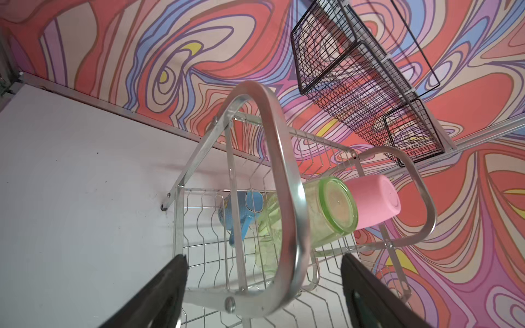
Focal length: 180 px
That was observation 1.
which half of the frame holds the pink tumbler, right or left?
Right.
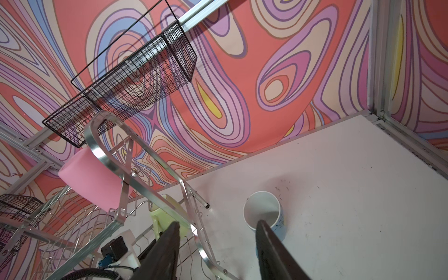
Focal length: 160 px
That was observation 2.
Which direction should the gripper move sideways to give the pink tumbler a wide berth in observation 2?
Right.
